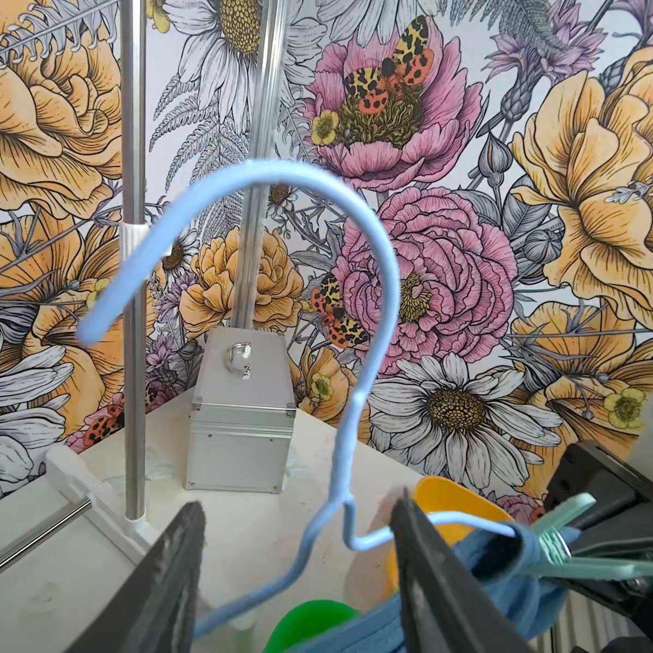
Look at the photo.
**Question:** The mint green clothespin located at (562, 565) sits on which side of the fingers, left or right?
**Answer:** Right.

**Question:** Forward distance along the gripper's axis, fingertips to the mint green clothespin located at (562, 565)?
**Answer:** 4.5 cm.

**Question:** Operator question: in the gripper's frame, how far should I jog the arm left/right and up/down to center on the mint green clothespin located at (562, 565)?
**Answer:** Right: 12.6 cm, then down: 9.4 cm.

